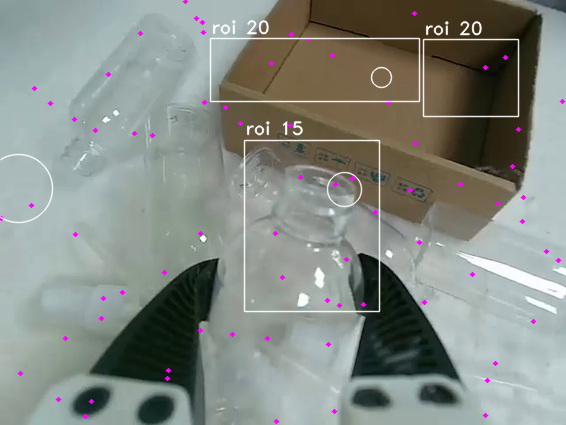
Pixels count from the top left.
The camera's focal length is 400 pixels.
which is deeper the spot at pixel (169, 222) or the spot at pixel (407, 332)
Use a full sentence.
Comparing the spot at pixel (169, 222) with the spot at pixel (407, 332), the object at greater depth is the spot at pixel (169, 222).

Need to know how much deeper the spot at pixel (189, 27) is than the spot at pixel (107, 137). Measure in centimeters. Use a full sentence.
With the spot at pixel (107, 137) set to zero depth, the spot at pixel (189, 27) sits at 6.3 cm.

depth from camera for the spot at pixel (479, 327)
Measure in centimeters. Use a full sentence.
The range from the camera to the spot at pixel (479, 327) is 20.2 cm.

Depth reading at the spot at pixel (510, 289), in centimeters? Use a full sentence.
Seen from the camera, the spot at pixel (510, 289) lies at a depth of 21.4 cm.

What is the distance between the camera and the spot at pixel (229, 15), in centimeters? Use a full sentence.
The spot at pixel (229, 15) has a depth from the camera of 32.3 cm.

